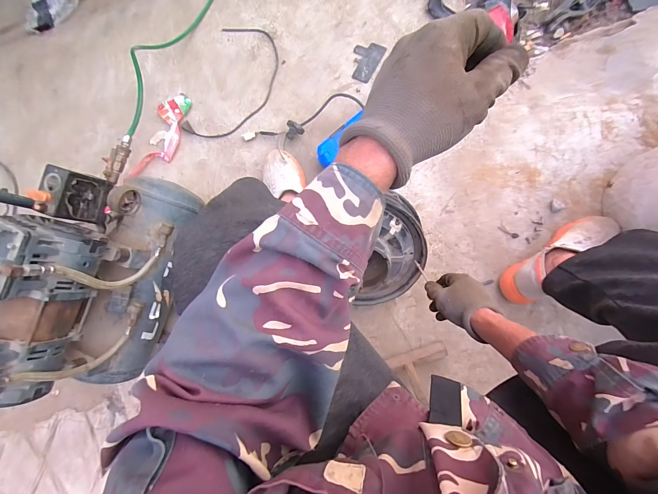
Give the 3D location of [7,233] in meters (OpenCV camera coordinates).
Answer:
(-0.422, -0.017, 0.394)

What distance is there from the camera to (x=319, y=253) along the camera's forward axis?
209mm

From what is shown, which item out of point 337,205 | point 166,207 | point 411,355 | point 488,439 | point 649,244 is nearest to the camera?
point 337,205

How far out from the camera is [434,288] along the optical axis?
20.61 inches

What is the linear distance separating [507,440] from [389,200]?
0.384 metres

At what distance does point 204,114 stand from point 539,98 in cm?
87.7

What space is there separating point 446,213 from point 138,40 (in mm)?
1011

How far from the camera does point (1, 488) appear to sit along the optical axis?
76.7 cm

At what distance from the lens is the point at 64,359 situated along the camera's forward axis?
1.793 feet

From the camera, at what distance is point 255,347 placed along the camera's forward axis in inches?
8.30

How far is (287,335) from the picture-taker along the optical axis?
8.55 inches

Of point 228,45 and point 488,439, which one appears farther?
point 228,45

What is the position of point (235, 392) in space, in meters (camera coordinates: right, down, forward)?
(-0.068, 0.106, 0.219)

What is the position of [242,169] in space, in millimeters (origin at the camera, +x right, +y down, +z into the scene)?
(-236, -211, 818)

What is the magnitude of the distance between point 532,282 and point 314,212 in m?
0.609

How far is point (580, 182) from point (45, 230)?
1.056m

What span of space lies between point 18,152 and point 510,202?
134.3 centimetres

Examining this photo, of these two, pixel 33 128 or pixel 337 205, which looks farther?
pixel 33 128

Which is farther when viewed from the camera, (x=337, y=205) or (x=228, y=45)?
(x=228, y=45)

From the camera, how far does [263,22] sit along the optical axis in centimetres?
86.2

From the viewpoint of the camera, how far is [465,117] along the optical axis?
0.204 metres

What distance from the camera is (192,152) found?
2.742 ft

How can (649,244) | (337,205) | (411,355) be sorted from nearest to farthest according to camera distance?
(337,205) → (649,244) → (411,355)
